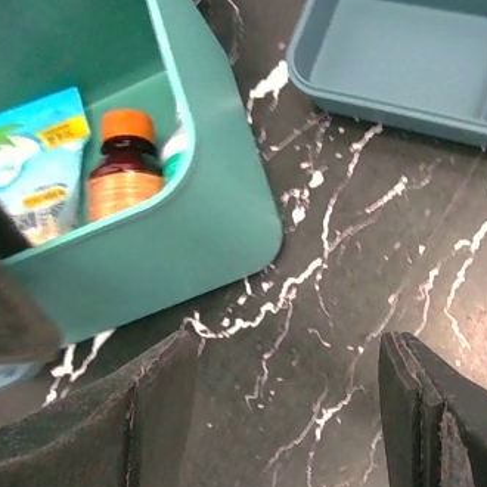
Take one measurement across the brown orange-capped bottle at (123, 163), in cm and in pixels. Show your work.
Real size ≈ 3.1 cm
Edges: (98, 165), (159, 162)
Size in the image = √((159 − 98)² + (165 − 162)²) = 61 px
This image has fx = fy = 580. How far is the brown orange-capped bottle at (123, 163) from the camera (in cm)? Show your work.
Depth = focal length × real size / size in the image = 580 × 3.1 / 61 = 29.5 cm
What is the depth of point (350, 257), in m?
0.303
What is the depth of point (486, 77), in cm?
30.4
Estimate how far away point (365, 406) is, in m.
0.285
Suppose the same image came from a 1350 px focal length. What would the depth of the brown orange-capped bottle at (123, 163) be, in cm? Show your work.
Depth = focal length × real size / size in the image = 1350 × 3.1 / 61 = 68.6 cm
